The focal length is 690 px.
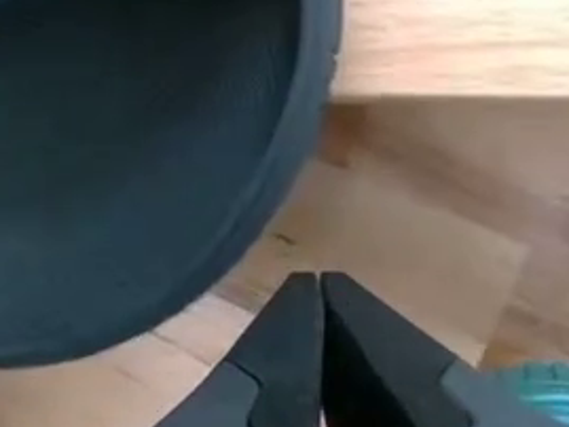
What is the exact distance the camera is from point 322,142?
17.6 centimetres

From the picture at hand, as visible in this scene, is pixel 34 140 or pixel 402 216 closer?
pixel 34 140

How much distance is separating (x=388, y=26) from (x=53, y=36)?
0.061 m

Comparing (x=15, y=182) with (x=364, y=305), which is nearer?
(x=364, y=305)

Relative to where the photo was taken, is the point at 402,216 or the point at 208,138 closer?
the point at 208,138

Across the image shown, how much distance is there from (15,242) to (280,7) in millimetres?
61

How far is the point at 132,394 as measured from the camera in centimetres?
19.1

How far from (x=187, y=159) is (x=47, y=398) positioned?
0.117m

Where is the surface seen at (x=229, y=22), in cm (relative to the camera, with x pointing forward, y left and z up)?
(10.8, 0.9, 3.0)

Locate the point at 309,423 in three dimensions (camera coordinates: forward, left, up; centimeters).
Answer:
(6.3, -0.2, -1.9)

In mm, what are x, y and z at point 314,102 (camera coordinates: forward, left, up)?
(106, -4, 17)

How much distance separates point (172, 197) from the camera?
112mm

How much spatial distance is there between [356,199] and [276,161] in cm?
7.1

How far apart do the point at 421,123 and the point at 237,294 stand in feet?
0.213

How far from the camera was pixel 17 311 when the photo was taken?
11.7 cm

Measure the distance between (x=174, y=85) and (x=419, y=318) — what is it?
0.095m

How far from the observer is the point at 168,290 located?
0.112 m

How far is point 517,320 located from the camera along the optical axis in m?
0.171

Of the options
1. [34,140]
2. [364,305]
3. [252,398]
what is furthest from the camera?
[34,140]

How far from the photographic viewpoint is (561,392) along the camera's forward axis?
0.143 metres

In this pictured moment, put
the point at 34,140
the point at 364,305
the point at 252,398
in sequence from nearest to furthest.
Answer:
the point at 252,398 → the point at 364,305 → the point at 34,140

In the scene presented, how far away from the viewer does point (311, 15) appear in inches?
4.05

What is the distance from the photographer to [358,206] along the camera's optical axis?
17.6 centimetres
